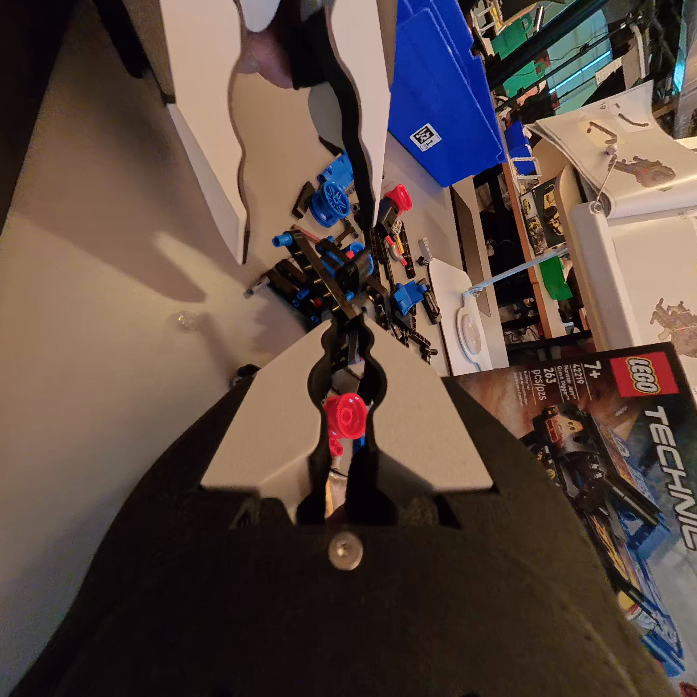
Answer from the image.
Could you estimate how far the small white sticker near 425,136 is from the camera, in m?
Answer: Its depth is about 0.410 meters.
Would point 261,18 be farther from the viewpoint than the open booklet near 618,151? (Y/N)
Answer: N.
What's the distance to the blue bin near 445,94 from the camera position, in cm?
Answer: About 34.8 centimeters.
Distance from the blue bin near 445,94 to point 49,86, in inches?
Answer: I get 14.9 inches.
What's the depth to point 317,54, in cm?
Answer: Somewhere near 13.0 centimeters.
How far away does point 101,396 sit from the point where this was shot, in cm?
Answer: 11.9 centimeters, roughly.
